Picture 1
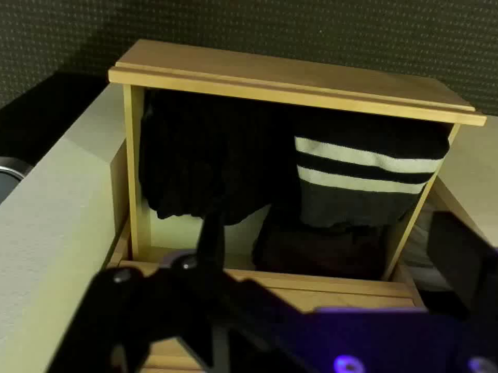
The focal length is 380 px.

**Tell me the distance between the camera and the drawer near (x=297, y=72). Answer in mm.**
Estimated at 730 mm.

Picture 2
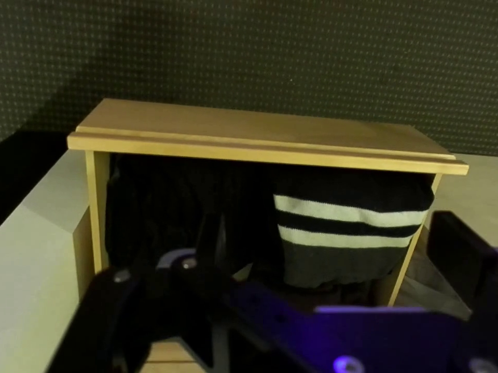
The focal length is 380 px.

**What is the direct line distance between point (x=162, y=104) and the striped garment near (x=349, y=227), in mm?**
Roughly 436 mm in a straight line.

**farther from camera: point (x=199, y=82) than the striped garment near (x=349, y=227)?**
yes

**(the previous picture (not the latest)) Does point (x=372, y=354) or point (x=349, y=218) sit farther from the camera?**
Point (x=349, y=218) is the more distant one.

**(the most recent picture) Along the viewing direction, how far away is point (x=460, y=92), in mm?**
Maybe 1355 mm.

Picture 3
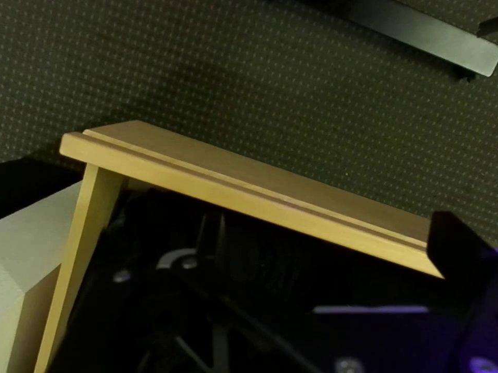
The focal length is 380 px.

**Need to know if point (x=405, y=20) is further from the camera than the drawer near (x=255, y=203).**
yes

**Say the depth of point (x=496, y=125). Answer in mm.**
About 1060 mm from the camera.

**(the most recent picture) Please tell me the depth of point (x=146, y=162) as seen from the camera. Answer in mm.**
343 mm or so.

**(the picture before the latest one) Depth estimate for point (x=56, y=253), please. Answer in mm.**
I'd say 644 mm.

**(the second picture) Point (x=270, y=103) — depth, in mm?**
It's about 1304 mm away.

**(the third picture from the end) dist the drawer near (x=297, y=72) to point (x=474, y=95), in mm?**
roughly 1012 mm

